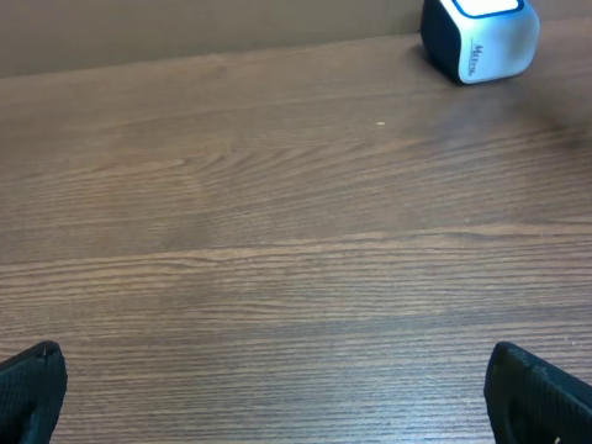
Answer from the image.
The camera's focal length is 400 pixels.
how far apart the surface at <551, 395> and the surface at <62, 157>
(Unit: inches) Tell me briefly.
Measured point to point, the surface at <551, 395> and the surface at <62, 157> are 17.8 inches apart.
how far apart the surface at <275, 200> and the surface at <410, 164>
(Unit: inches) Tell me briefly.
Measured point to point, the surface at <275, 200> and the surface at <410, 164> are 5.0 inches apart.
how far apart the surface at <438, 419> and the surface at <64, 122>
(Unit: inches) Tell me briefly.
Measured point to point, the surface at <438, 419> and the surface at <64, 122> are 18.9 inches apart.
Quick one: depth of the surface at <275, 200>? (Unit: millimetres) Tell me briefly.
The surface at <275, 200> has a depth from the camera of 341 millimetres.
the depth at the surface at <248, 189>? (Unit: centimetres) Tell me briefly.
From the viewpoint of this photo, the surface at <248, 189> is 35.2 centimetres away.
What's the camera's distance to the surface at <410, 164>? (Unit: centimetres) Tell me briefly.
Looking through the camera, the surface at <410, 164> is about 36.6 centimetres away.
